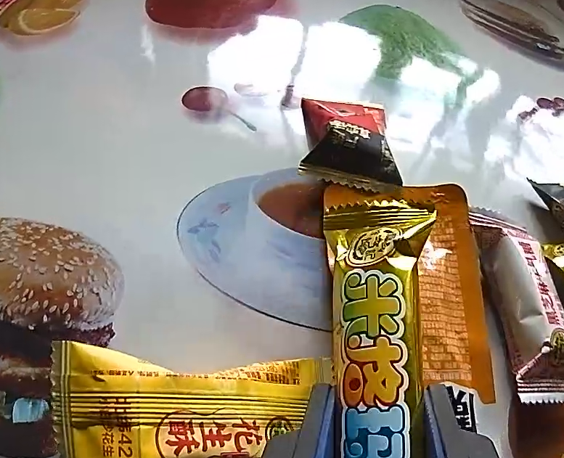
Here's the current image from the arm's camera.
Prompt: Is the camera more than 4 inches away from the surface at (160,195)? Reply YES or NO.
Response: YES

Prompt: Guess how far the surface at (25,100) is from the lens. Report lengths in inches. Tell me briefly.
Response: The surface at (25,100) sits 7.6 inches from the camera.

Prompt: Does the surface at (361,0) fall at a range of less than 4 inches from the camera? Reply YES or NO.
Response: NO

